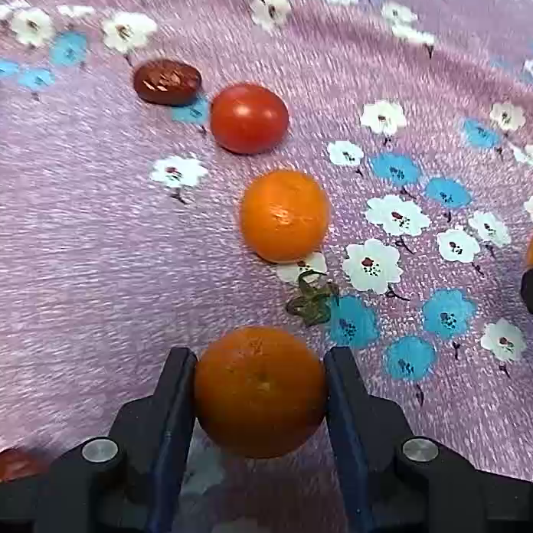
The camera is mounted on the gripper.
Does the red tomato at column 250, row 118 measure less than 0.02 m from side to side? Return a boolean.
false
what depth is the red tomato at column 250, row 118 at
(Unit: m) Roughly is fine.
0.18 m
